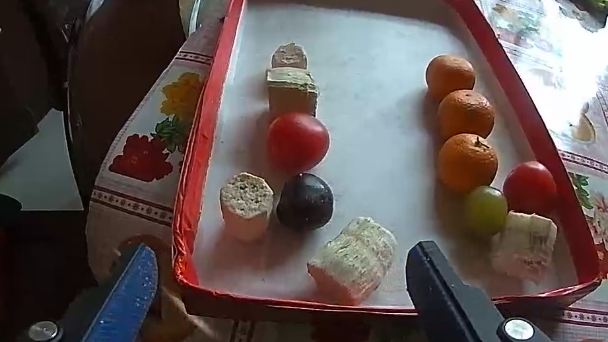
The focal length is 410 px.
Query: Does the dark plum measure over 0.6 inches across? (Y/N)
Result: Y
Query: Within the camera frame, is the dark plum situated up or down from the red-rimmed tray located at (504, 75)?
Result: down
Query: Compared to the green grape, is the dark plum more to the left or to the right in this photo?
Result: left
Query: Toward the dark plum: must the red-rimmed tray located at (504, 75) shift left or right in the frame?
Result: left
